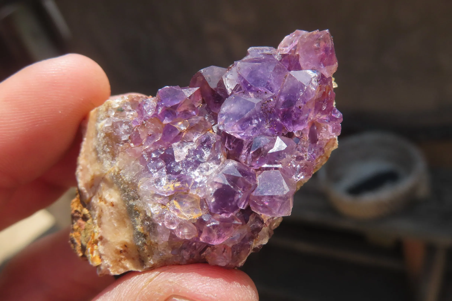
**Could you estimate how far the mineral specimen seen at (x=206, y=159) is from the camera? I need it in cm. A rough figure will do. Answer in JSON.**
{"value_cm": 8}

